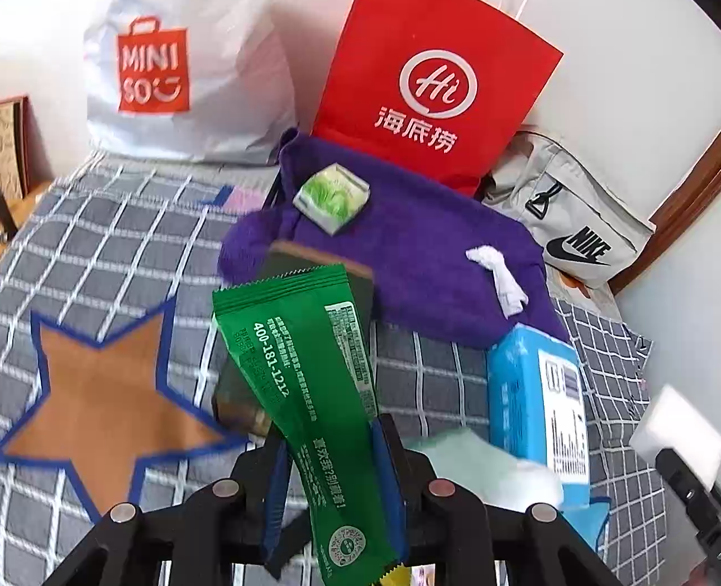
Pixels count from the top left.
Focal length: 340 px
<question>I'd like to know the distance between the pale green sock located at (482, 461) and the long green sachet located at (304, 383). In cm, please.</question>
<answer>~18.0 cm</answer>
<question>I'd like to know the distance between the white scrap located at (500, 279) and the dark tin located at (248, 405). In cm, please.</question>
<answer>~31.7 cm</answer>
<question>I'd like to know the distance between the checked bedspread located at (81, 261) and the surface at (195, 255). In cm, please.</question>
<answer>~10.9 cm</answer>
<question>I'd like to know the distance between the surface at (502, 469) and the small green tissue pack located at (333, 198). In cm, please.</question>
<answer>~27.6 cm</answer>
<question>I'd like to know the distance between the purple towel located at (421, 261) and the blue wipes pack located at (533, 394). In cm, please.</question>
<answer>~18.0 cm</answer>
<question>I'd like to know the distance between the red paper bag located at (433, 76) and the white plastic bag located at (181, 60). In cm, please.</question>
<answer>~24.9 cm</answer>
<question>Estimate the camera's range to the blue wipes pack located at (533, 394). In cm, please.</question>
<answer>~24.2 cm</answer>
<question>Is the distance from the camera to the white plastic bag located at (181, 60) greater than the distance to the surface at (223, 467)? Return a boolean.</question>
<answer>true</answer>
